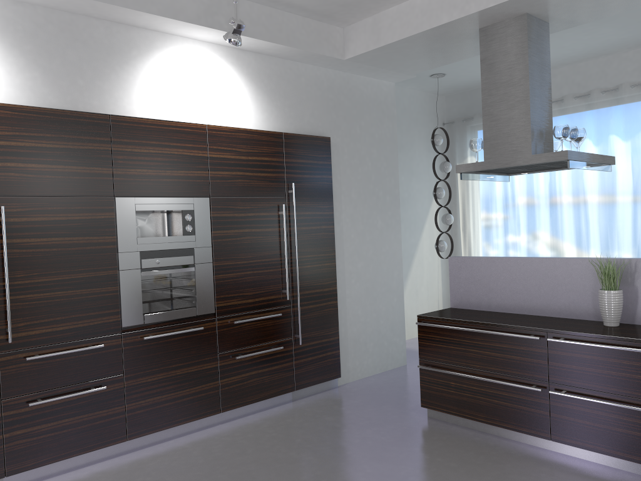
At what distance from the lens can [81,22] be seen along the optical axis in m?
3.97

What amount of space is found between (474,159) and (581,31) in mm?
2528

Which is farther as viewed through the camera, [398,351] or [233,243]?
[398,351]

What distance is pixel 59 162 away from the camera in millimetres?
3798

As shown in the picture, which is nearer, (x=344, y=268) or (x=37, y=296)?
(x=37, y=296)

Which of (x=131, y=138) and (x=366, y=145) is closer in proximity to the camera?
(x=131, y=138)

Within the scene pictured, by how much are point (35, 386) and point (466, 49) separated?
177 inches

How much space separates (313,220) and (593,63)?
4178 mm

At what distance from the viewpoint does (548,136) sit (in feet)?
14.8

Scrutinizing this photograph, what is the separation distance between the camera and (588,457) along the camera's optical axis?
12.0 ft

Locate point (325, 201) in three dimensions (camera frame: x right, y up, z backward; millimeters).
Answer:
(46, 378, -5448)

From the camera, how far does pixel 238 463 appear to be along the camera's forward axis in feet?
12.7

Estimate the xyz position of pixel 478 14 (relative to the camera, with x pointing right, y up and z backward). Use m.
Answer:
(1.22, 1.75, -4.29)

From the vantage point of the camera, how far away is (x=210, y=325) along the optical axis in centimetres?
457

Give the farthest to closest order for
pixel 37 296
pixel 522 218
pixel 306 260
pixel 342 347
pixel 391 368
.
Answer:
pixel 522 218, pixel 391 368, pixel 342 347, pixel 306 260, pixel 37 296

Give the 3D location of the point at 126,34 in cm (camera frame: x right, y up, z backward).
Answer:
(-146, 156, -419)

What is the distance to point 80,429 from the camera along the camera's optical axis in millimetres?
3867

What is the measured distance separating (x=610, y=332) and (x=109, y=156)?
3.62m

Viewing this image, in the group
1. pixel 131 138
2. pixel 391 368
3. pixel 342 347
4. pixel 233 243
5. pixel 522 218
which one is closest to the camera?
pixel 131 138

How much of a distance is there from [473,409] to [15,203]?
11.6 ft

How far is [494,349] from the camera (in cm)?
406

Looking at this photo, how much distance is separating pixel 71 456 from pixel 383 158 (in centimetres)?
410

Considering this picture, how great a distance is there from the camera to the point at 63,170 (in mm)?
3813
